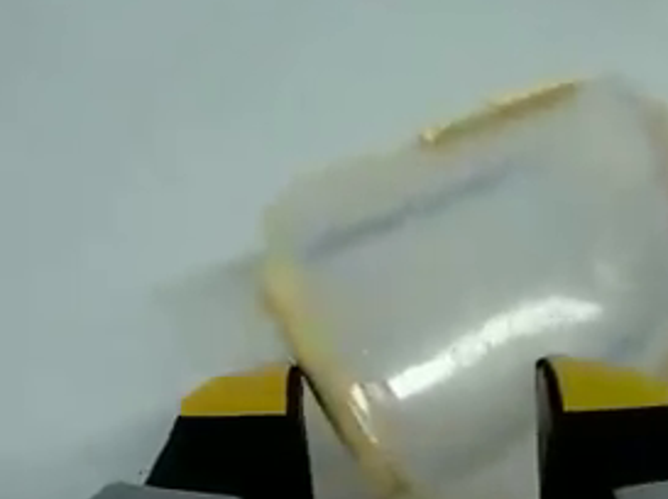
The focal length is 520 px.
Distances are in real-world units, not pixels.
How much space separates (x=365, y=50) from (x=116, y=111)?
133mm

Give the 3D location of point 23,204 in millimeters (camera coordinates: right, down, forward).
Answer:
(-132, -10, 191)

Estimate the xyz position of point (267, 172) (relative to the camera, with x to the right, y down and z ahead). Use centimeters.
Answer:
(-2.9, -3.2, 22.0)

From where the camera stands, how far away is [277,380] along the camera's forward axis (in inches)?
4.42

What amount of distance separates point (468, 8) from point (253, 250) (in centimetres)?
20.7

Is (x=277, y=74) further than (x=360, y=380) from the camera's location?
Yes

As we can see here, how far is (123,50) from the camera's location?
22.8 centimetres

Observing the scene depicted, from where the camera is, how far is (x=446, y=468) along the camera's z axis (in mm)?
184

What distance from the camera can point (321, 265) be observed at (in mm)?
205

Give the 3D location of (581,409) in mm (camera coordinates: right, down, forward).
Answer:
(45, 33, 89)

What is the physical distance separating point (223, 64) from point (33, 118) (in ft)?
0.322

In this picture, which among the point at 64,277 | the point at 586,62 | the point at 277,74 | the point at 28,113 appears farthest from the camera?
the point at 586,62

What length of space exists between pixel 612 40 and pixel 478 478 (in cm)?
30.8

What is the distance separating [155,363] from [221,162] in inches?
3.49

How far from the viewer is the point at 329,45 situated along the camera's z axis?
255 millimetres

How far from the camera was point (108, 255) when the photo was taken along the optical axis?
0.193m

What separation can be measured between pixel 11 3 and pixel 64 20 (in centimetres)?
4.1

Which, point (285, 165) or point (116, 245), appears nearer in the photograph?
point (116, 245)

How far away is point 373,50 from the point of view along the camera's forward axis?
0.260 m

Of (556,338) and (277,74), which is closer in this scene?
(556,338)

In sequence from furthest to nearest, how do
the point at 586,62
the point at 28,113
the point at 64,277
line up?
1. the point at 586,62
2. the point at 28,113
3. the point at 64,277

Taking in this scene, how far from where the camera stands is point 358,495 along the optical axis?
177 millimetres

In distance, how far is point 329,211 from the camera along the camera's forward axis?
21.5 cm
